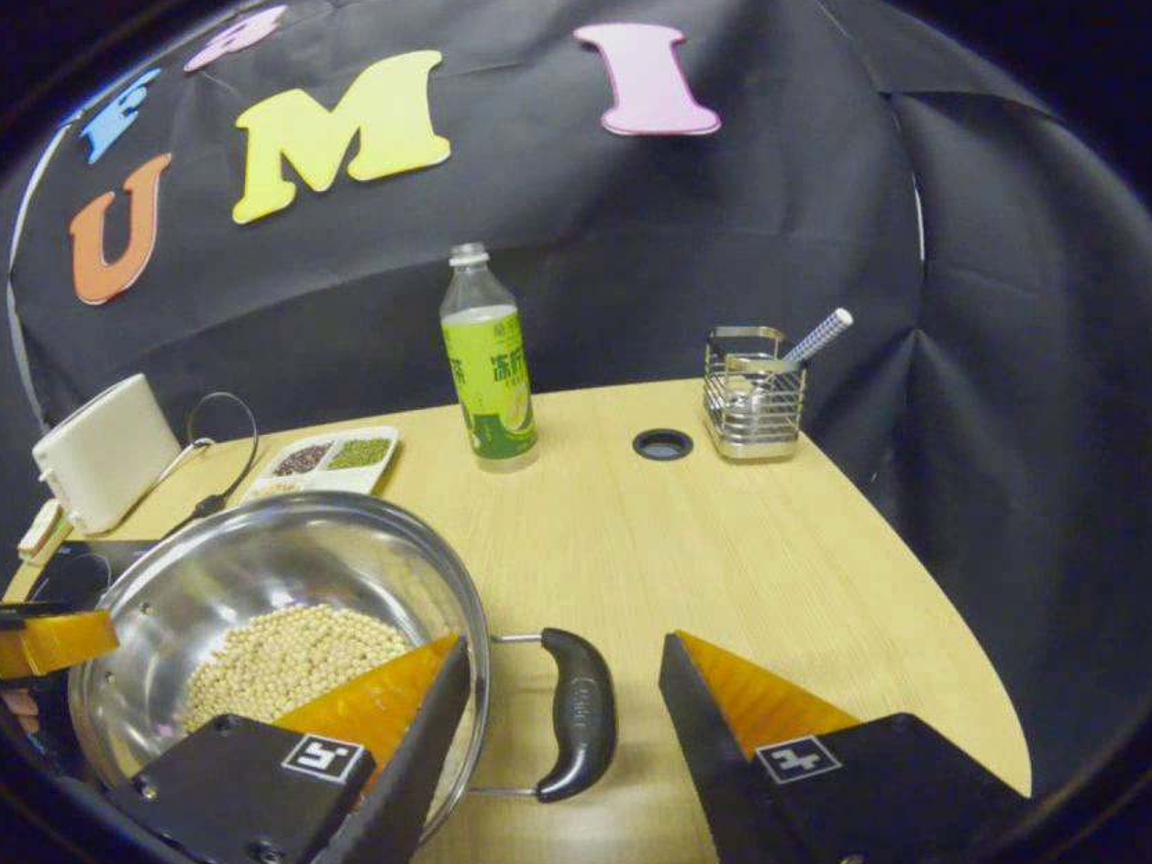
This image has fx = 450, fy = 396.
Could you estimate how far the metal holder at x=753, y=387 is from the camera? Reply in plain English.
It's 12.7 in away.
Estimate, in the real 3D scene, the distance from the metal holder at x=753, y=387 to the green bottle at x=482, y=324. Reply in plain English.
Roughly 8.5 in in a straight line.
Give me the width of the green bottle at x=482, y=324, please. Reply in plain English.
Around 2.3 in, I'd say.
